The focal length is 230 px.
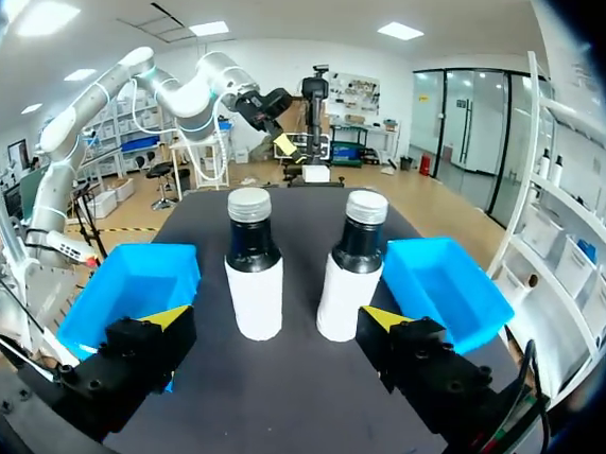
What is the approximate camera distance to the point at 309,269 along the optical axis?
41.5 centimetres

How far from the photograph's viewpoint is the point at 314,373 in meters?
0.24

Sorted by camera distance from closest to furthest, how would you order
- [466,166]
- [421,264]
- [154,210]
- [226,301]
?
1. [226,301]
2. [421,264]
3. [154,210]
4. [466,166]

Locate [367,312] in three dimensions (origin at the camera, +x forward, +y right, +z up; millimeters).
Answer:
(95, 30, -39)

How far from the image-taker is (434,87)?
11.286ft

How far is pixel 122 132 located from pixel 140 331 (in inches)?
198.05

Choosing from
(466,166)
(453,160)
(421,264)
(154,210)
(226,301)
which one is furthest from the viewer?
(453,160)

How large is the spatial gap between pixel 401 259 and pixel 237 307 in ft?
0.86

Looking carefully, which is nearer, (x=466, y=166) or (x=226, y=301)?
(x=226, y=301)

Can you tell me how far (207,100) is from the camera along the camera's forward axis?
1.460 ft

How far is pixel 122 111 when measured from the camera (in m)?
2.91

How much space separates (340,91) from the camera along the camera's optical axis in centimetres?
396.1

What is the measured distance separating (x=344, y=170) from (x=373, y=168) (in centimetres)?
68.2

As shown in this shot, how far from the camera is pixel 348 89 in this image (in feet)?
12.98

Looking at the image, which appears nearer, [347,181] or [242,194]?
[242,194]

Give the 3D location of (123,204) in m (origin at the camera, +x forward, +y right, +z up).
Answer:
(2.317, -2.409, 0.327)

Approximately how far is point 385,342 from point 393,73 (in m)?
5.47

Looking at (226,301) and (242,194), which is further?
(226,301)

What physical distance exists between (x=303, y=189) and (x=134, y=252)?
1.872 ft

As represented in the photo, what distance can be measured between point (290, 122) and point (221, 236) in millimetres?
3898

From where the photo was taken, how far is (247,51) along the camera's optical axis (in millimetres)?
3231

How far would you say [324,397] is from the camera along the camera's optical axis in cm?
20.7

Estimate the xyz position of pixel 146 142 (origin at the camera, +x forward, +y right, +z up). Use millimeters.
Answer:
(3282, -2913, 1635)
